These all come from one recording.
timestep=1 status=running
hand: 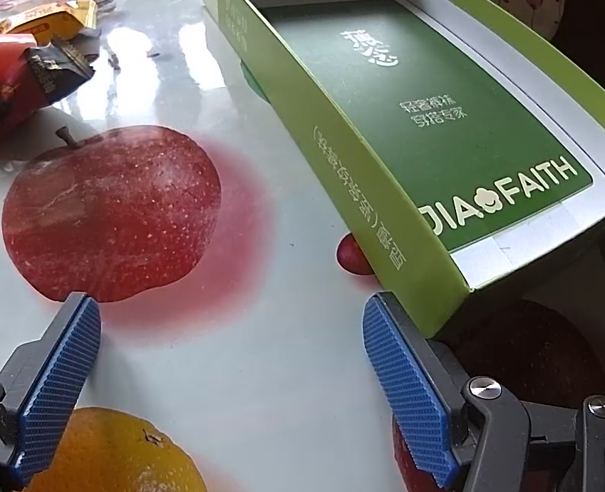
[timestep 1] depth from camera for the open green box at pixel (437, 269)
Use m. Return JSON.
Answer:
{"estimate_m": 0.109}
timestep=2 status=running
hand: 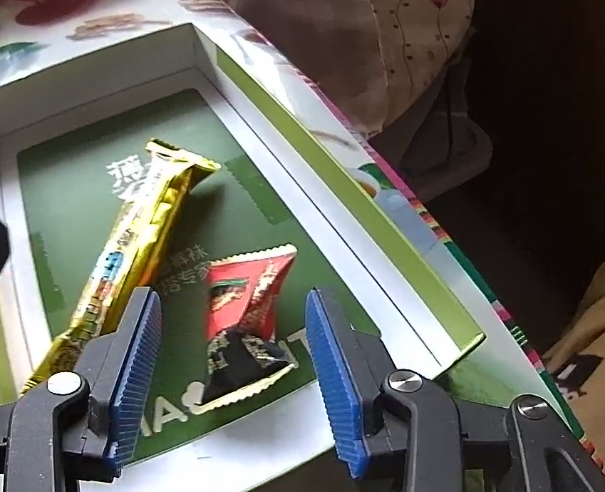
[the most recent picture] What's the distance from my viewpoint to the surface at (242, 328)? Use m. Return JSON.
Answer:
{"estimate_m": 0.144}
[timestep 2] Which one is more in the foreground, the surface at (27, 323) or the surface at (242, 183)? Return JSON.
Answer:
{"estimate": "surface at (27, 323)"}
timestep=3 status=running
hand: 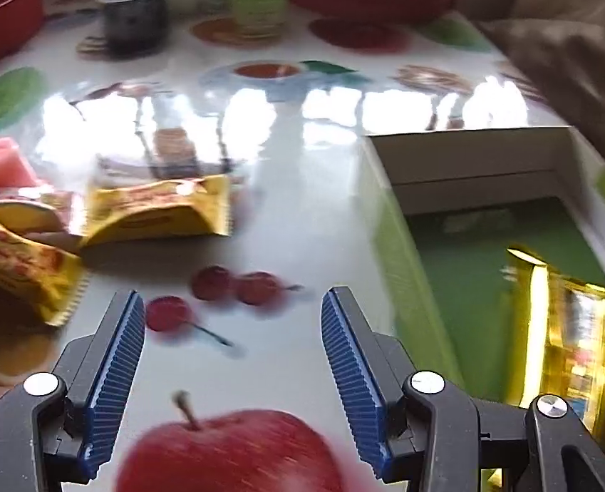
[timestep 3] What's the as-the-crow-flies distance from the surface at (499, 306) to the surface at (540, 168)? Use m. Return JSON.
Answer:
{"estimate_m": 0.114}
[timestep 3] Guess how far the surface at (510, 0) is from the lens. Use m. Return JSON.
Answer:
{"estimate_m": 0.612}
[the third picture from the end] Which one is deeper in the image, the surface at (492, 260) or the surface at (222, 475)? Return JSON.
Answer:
{"estimate": "surface at (492, 260)"}
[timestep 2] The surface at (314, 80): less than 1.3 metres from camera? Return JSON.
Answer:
{"estimate": true}
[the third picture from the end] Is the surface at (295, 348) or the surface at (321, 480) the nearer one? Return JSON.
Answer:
{"estimate": "surface at (321, 480)"}
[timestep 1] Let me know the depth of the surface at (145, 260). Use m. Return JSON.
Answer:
{"estimate_m": 0.133}
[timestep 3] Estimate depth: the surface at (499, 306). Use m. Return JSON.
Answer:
{"estimate_m": 0.194}
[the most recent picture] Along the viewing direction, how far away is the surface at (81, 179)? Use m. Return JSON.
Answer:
{"estimate_m": 0.234}
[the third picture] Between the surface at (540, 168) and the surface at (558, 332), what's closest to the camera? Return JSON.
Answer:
{"estimate": "surface at (558, 332)"}
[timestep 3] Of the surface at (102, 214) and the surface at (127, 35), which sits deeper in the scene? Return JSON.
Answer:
{"estimate": "surface at (127, 35)"}
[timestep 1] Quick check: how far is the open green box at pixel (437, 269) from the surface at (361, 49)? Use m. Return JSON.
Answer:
{"estimate_m": 0.160}
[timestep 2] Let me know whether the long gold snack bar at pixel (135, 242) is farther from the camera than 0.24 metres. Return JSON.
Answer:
{"estimate": false}
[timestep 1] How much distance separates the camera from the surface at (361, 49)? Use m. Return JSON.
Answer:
{"estimate_m": 0.223}
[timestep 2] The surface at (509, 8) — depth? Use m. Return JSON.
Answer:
{"estimate_m": 0.682}
